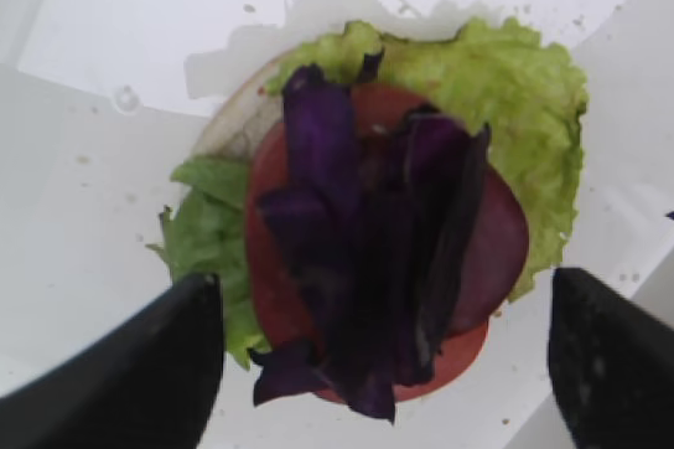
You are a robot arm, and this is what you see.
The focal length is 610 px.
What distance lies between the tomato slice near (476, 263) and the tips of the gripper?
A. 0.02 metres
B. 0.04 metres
B.

